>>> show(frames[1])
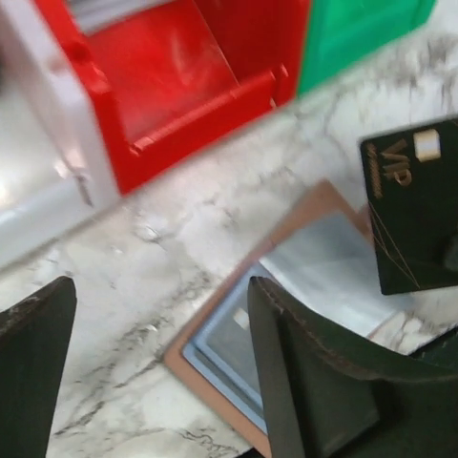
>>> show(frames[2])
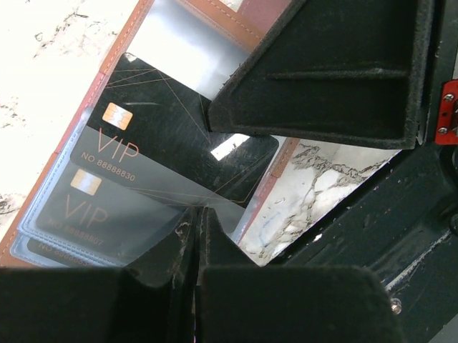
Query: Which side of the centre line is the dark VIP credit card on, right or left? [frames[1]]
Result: Right.
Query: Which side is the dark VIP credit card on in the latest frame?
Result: Left.
